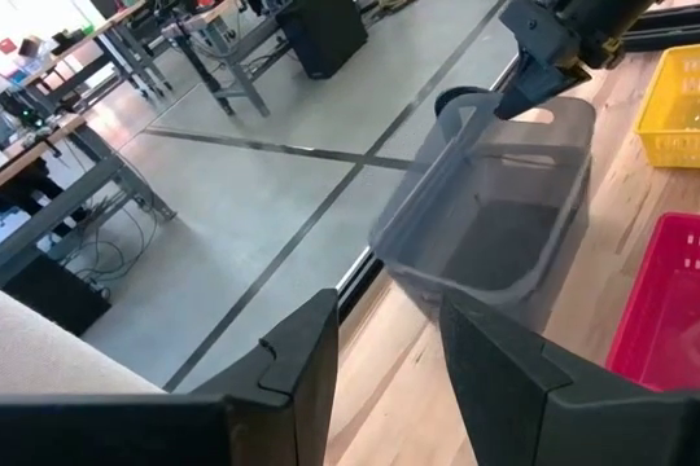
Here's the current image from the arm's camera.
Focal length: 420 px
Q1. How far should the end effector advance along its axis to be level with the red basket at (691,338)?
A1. 7.0 inches

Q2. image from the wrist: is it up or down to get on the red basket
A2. down

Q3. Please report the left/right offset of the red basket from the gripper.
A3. right 9.7 inches

